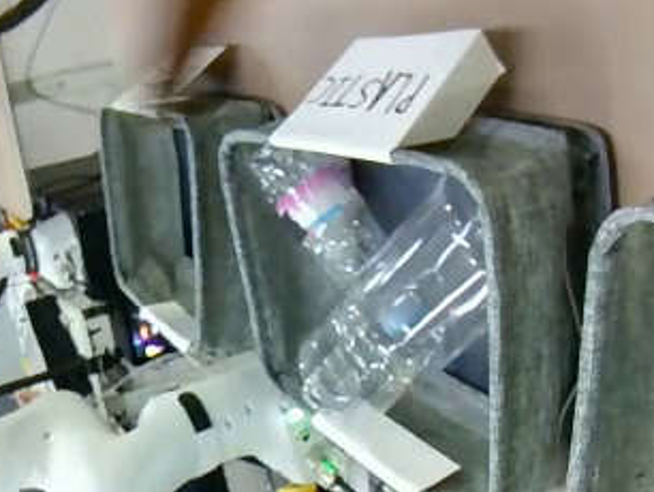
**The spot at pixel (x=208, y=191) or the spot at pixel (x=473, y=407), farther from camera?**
the spot at pixel (x=208, y=191)

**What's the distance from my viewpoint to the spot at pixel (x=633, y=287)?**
about 13.0 inches

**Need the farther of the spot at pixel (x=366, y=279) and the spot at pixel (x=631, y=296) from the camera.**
the spot at pixel (x=366, y=279)

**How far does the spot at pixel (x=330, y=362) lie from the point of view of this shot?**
about 22.5 inches

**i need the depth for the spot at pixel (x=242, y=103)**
about 27.3 inches

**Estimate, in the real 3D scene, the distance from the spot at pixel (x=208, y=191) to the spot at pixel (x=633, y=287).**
about 16.1 inches

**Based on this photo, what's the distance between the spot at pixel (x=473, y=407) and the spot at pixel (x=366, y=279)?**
about 4.7 inches

